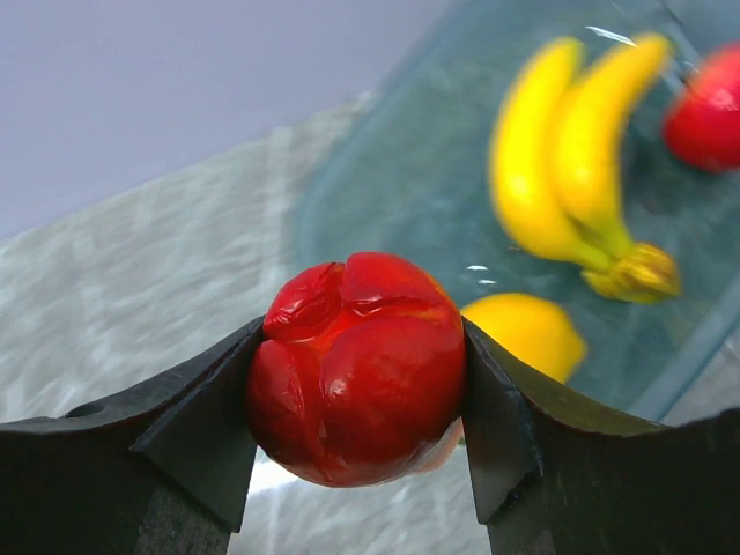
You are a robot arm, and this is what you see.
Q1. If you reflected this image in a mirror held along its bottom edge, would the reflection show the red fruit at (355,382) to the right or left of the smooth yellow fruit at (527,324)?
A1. left

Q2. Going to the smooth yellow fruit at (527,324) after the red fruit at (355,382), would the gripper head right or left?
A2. right

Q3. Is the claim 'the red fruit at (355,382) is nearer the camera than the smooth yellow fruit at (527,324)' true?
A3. yes

